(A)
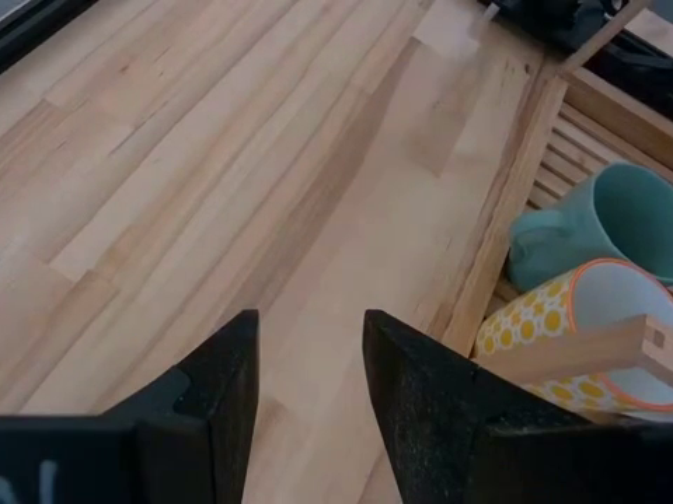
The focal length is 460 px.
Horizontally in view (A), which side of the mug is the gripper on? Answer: left
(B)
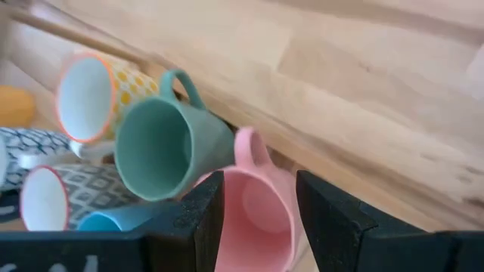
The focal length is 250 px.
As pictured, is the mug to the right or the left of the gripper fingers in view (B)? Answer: left
